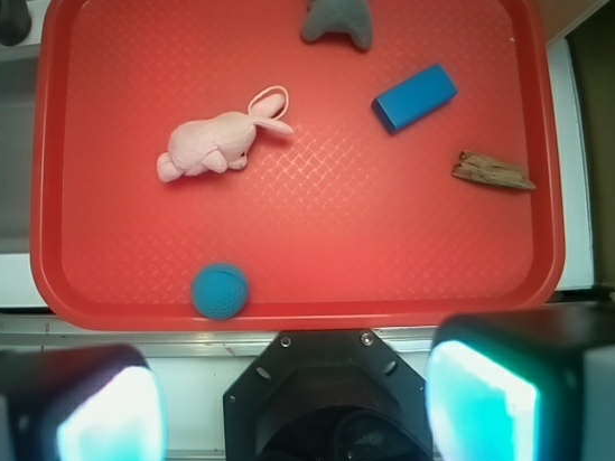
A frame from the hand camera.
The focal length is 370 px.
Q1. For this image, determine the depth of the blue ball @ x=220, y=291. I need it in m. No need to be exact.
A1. Around 0.25 meters.

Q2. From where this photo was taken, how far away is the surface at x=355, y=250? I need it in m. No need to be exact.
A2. Around 0.29 meters.

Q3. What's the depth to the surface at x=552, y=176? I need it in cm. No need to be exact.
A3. Around 29 centimeters.

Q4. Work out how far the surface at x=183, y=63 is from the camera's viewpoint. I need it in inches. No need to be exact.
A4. Around 11 inches.

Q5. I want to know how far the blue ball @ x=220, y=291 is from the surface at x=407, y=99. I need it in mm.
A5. Around 200 millimeters.

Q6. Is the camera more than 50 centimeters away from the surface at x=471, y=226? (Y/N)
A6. N.

